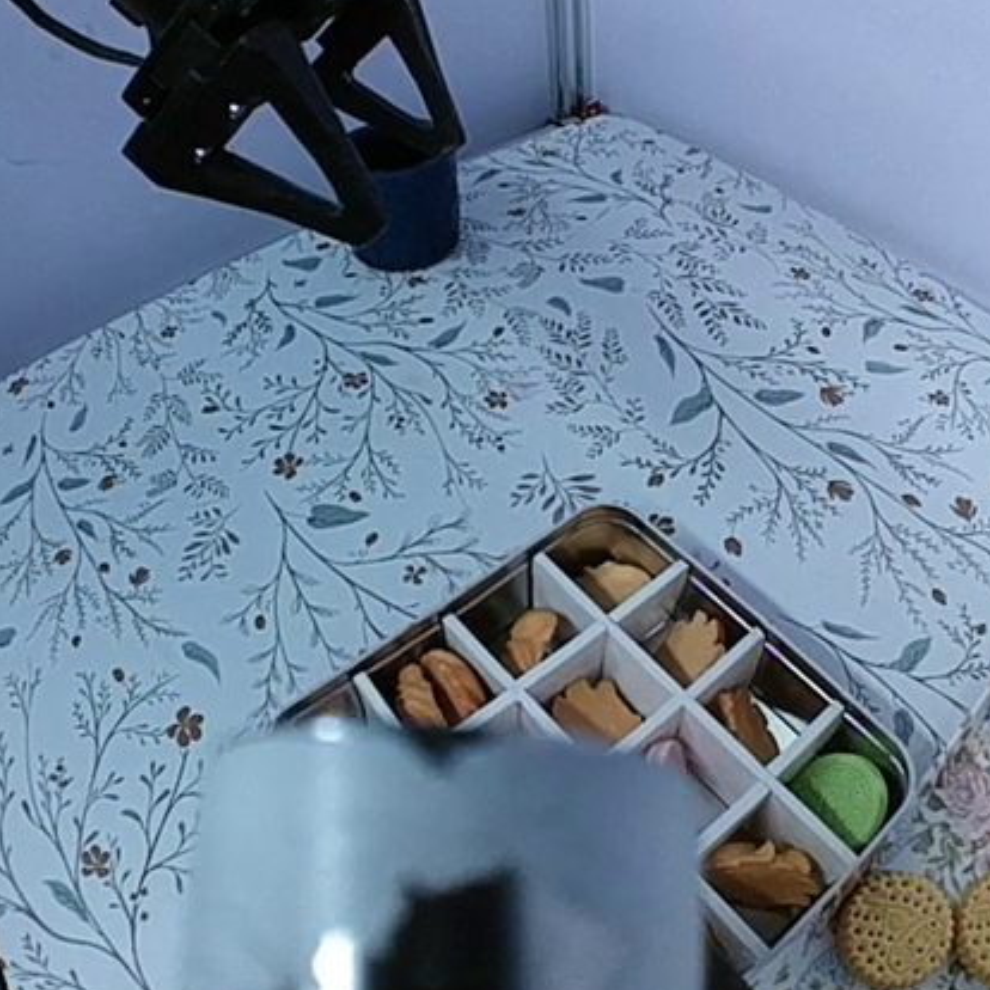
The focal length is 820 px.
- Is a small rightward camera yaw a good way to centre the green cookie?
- yes
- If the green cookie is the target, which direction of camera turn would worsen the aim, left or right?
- left
